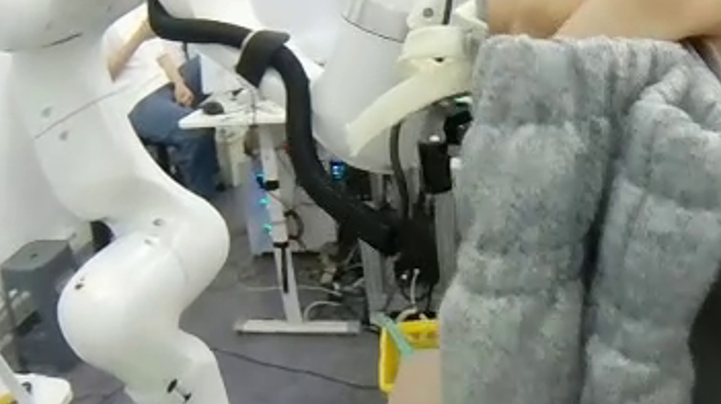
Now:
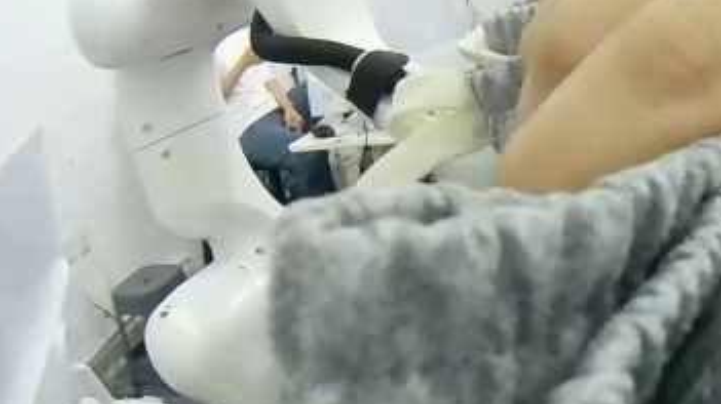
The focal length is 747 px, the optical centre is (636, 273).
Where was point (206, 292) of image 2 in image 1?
[116, 263]
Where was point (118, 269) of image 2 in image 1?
[5, 244]
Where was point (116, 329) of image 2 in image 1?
[2, 304]
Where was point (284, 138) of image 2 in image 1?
[174, 114]
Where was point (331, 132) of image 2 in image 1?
[220, 109]
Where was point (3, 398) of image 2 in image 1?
out of view
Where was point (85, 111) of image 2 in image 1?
out of view
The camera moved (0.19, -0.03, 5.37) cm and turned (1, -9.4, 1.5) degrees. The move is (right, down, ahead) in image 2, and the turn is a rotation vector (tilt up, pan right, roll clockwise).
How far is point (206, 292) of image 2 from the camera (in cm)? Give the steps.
Match in image 1: (116, 263)
Lens distortion: too large to triangulate
Estimated depth ~ 63.2 cm
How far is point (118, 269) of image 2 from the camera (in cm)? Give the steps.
Match in image 1: (5, 244)
Lens distortion: too large to triangulate
Estimated depth ~ 268.1 cm
